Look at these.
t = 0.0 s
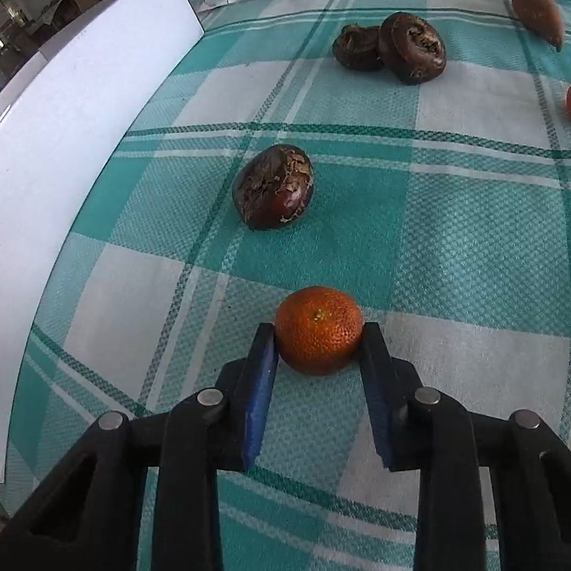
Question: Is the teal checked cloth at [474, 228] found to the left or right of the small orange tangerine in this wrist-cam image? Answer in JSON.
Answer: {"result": "right"}

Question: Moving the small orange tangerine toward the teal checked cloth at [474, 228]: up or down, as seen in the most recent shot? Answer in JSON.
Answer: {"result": "up"}

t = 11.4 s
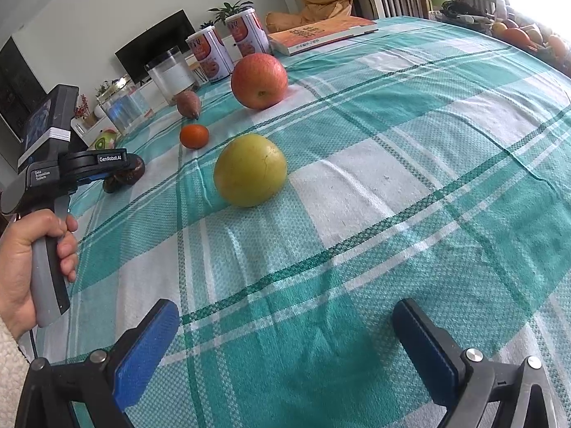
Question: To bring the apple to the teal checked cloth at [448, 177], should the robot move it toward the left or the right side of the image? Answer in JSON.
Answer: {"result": "right"}

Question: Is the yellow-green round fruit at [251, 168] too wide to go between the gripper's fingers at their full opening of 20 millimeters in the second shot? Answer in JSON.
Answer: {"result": true}

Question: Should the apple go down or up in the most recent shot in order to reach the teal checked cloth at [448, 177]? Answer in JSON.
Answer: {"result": "down"}

